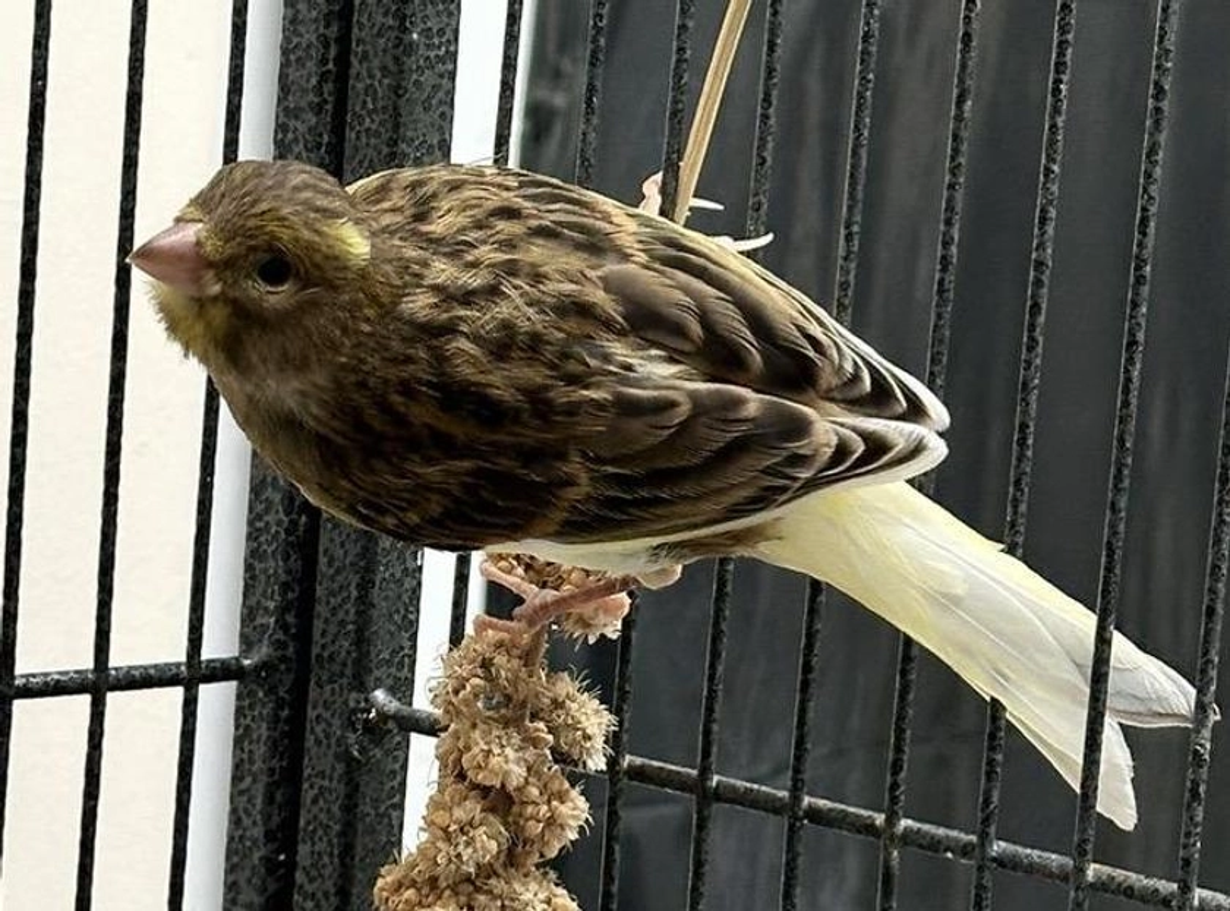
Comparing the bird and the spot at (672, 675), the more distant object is the spot at (672, 675).
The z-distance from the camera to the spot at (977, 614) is 0.297 meters.
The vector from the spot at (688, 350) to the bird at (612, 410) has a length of 0.013 meters.
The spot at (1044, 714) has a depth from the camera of 0.300 meters.
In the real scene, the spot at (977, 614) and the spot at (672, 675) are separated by 0.116 meters, point to point.
